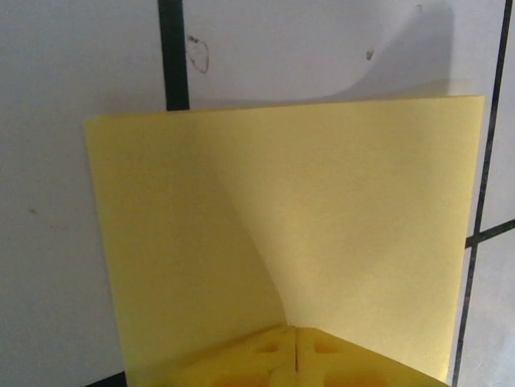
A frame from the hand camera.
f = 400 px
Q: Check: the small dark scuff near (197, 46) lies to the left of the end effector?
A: yes
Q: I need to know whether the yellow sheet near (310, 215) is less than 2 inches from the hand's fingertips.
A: yes
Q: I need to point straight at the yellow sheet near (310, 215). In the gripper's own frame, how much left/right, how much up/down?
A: 0.2 inches right, 1.2 inches up
